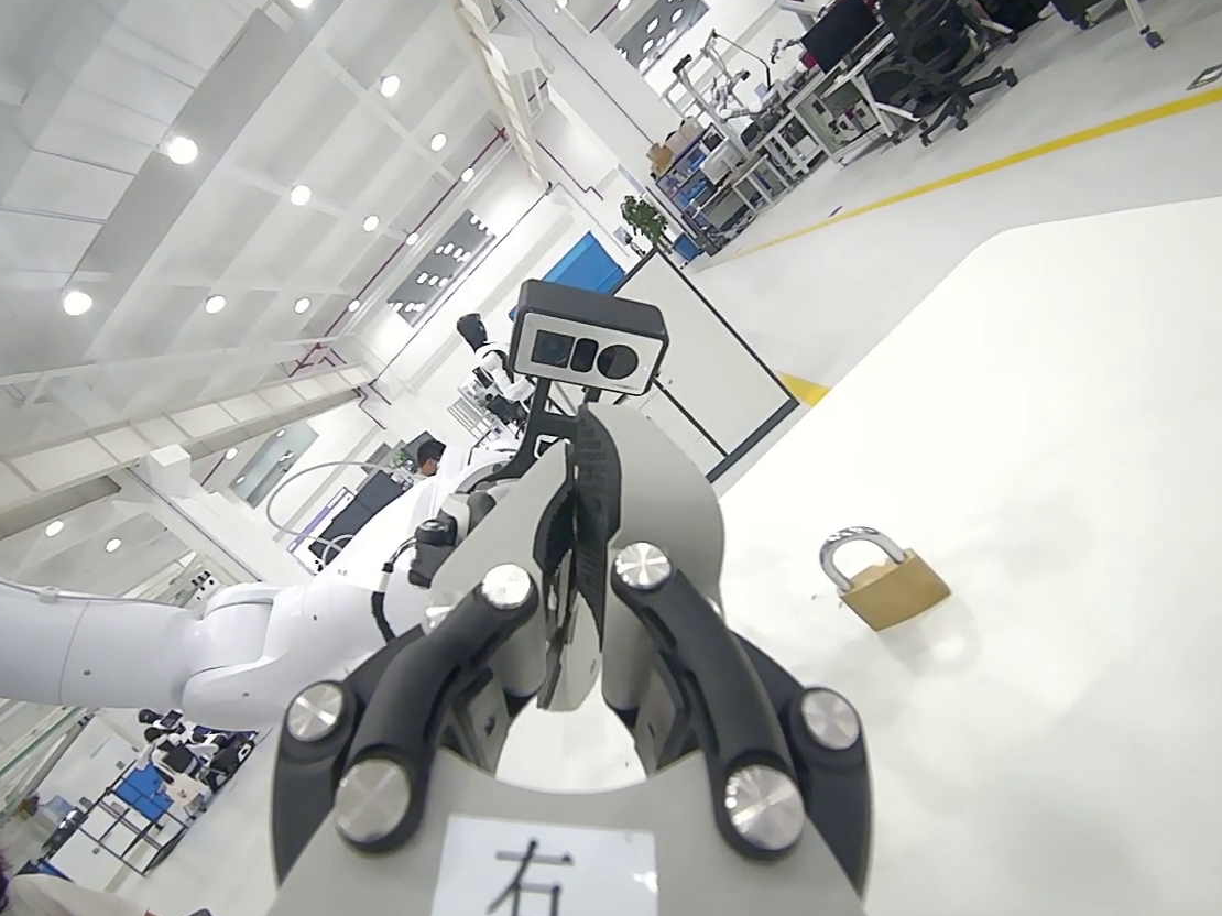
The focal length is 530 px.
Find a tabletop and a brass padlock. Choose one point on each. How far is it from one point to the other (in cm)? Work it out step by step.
Tabletop: pixel (1053, 418), depth ≈ 27.6 cm
Brass padlock: pixel (883, 585), depth ≈ 26.7 cm
Offset across the image ≈ 13.6 cm
Depth offset = 27.6 - 26.7 = 0.9 cm
Distance = √(offset across the image² + depth offset²) = √(13.6² + 0.9²) = 13.6 cm
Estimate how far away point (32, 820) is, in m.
3.522
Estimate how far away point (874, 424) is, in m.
0.409
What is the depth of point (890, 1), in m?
3.131
